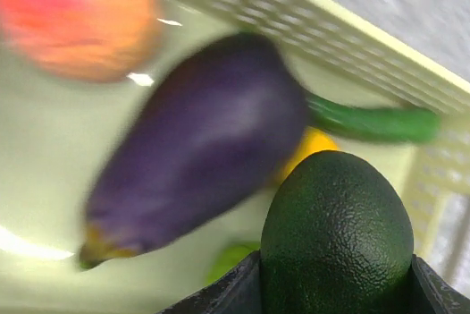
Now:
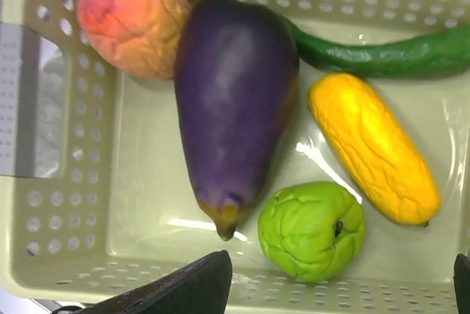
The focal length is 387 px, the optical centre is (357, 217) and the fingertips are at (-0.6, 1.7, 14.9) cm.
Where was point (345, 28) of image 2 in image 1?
[324, 75]
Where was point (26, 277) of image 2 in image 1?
out of view
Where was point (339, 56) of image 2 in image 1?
[316, 110]
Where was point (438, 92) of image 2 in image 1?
[383, 156]
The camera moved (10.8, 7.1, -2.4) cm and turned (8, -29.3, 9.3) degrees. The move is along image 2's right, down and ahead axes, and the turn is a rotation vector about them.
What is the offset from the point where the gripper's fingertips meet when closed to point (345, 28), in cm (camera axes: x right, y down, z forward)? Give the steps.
Match in image 1: (324, 75)
Lens distortion: small
With the camera's turn undone = (324, 75) rotated by (-8, 29.3, -9.3) degrees = (509, 117)
Parallax in x = 509 − 345 = 164 px
Pixels from centre = 509 − 357 = 152 px
Depth = (focal length × move right − pixels from centre × move ahead) ÷ parallax = (387 × 10.8 − 152 × (-2.4)) ÷ 164 = (4179.6 − (-364.8)) ÷ 164 = 4544.4 ÷ 164 = 27.7 cm
Right of the camera = (x − centre x) × depth ÷ focal length = (345 − 357) × 27.7 ÷ 387 = -0.9 cm
Down from the camera = (y − centre y) × depth ÷ focal length = (28 − 217) × 27.7 ÷ 387 = -13.5 cm
Offset = (right, down, depth) − fingertips = (-0.9, -13.5, 27.7) − (-0.6, 1.7, 14.9) = (-0.3, -15.2, 12.8) cm
Would the fingertips close on that exact spot? no
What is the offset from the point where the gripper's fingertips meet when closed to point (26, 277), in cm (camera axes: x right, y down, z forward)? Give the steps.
Match in image 1: out of view, so can't triangulate
Estimated depth ≈ 21.3 cm
Right of the camera ≈ -18.5 cm
Down from the camera ≈ 3.4 cm
Offset = (right, down, depth) − fingertips = (-18.5, 3.4, 21.3) − (-0.6, 1.7, 14.9) = (-17.9, 1.7, 6.4) cm
Would the fingertips close on that exact spot? no
